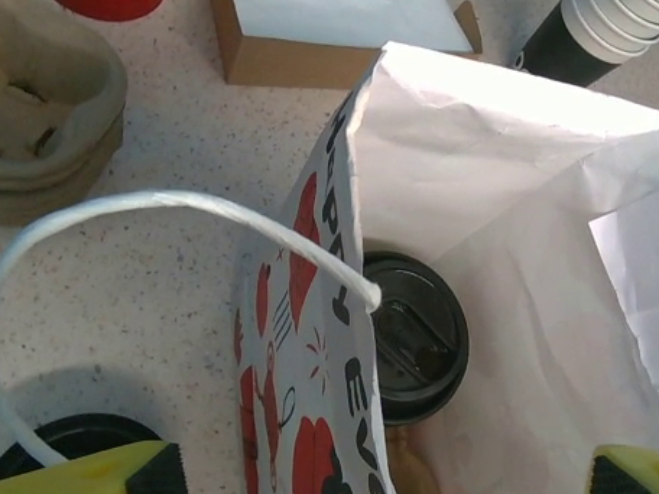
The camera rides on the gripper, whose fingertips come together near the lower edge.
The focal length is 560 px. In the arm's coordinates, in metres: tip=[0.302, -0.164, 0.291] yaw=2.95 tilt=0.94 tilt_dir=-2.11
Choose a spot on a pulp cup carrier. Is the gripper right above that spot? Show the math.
Pulp cup carrier: pixel (6, 122)
Going straight down, the gripper lands at: (181, 486)
Error right in the image ≈ -0.124 m
Error up in the image ≈ 0.184 m
Image right, in the arm's axes = (cos(yaw), sin(yaw)) = (cos(2.95), sin(2.95)) = (-0.982, 0.190)
Image up, in the arm's axes = (-sin(yaw), cos(yaw)) = (-0.190, -0.982)
Move = error right · image right + error up · image up = -0.124 · (-0.982, 0.190) + 0.184 · (-0.190, -0.982) = (0.087, -0.204) m
New position = tip + move = (0.302, -0.164) + (0.087, -0.204) = (0.389, -0.368) m
Distance to move = √(0.087² + (-0.204)²) = 0.222 m
Lined up (within 0.02 m)? 0.222 ≥ 0.02, so no
